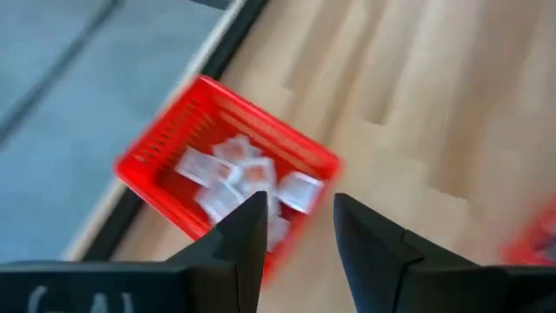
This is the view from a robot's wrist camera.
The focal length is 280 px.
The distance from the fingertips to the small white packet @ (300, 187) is 14.4cm.
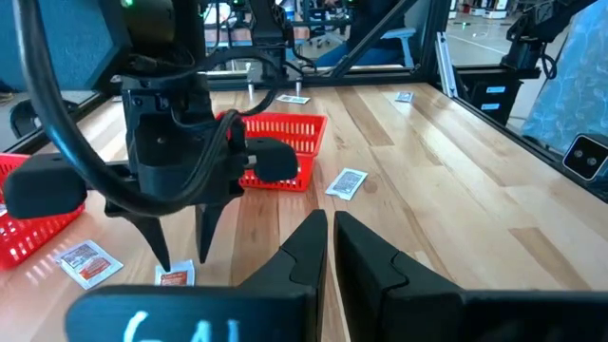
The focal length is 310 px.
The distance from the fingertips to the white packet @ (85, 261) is 27.9cm.
